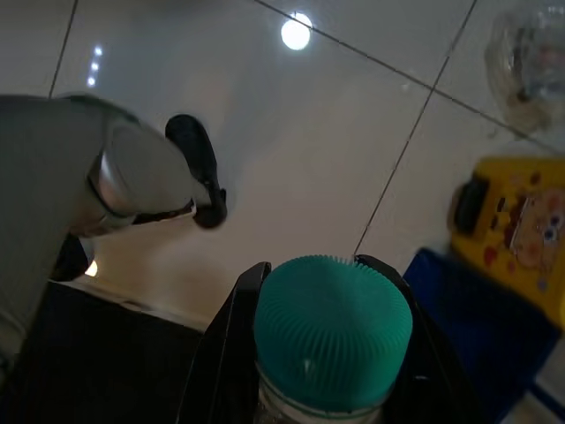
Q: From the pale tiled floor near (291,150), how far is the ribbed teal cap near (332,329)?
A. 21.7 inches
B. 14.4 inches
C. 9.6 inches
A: A. 21.7 inches
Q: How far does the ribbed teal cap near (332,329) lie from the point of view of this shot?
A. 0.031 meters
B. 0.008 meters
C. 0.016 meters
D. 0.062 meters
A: D. 0.062 meters
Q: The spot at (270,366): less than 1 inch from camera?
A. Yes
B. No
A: B. No
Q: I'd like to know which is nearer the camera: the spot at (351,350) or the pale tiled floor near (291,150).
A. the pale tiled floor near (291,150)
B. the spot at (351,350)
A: B. the spot at (351,350)
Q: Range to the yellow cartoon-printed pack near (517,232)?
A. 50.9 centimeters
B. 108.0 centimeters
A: A. 50.9 centimeters
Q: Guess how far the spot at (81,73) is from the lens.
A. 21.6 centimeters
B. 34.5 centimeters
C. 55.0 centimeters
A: C. 55.0 centimeters
